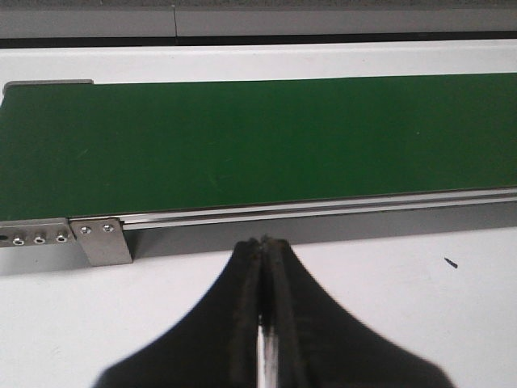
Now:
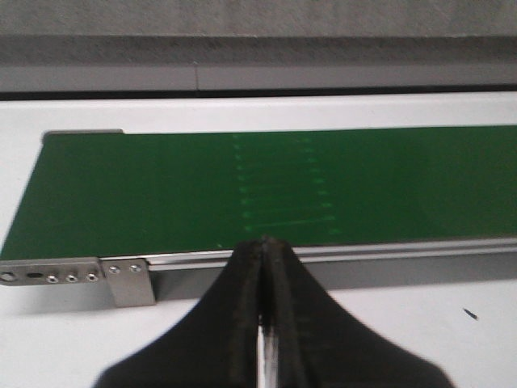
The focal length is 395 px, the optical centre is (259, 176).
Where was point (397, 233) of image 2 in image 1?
[384, 188]
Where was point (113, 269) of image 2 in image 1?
[84, 230]
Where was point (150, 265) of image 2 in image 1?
[124, 224]
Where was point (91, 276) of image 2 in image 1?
[60, 238]
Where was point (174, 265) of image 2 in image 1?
[151, 224]
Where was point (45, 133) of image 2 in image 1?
[7, 84]
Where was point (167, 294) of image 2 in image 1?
[144, 252]
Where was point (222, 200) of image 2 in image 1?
[200, 156]
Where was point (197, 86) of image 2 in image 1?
[176, 32]
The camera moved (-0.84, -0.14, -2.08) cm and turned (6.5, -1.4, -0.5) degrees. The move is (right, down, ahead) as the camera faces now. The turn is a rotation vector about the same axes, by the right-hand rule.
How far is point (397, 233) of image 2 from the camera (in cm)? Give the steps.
In image 1: (384, 188)
Lens distortion: small
With the camera's turn undone = (384, 188) rotated by (-6.5, 1.4, 0.5) degrees = (396, 235)
Disparity in y = 235 - 233 = 2 px, too small to triangulate
Depth by eye ~ 33.7 cm
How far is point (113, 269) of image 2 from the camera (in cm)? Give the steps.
In image 1: (84, 230)
Lens distortion: small
With the camera's turn undone = (84, 230) rotated by (-6.5, 1.4, 0.5) degrees = (91, 274)
Disparity in x = 91 - 113 = -22 px
Pixels from centre = 91 - 259 = -168 px
Depth = (focal length * move right - pixels from centre * move ahead) / disparity = (395 * (-0.84) - (-168) * (-2.08)) / (-22) = (-331.8 - 349.44) / (-22) = -681.24 / (-22) = 31.0 cm
